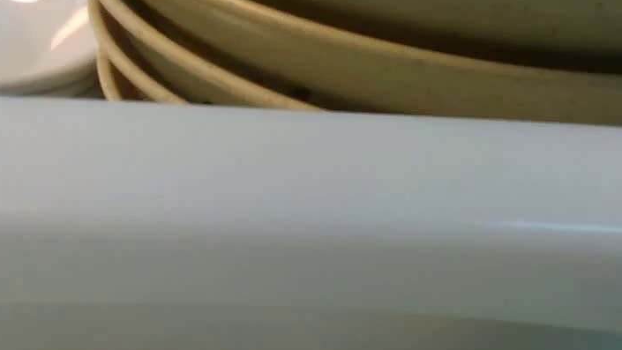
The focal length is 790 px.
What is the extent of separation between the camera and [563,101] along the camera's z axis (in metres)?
0.16

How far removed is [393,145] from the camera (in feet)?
0.46

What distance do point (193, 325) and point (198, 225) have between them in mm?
25

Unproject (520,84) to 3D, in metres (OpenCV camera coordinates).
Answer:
(0.042, -0.018, 0.156)

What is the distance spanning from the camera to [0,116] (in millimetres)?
144

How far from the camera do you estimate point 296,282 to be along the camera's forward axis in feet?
0.46

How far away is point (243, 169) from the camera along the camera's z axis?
13.7 centimetres

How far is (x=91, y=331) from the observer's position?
15.1 centimetres

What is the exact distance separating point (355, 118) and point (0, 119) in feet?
0.20

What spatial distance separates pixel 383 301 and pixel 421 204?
0.068ft

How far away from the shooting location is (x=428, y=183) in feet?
0.44

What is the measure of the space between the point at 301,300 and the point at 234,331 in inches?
0.64

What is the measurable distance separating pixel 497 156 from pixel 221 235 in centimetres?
5.0

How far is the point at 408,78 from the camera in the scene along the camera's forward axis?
161mm

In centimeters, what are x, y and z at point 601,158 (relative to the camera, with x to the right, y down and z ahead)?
(5.2, -0.3, 13.9)

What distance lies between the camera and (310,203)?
0.440ft

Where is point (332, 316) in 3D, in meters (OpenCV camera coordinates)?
(0.004, 0.026, 0.146)

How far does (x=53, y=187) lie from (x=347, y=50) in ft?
0.20
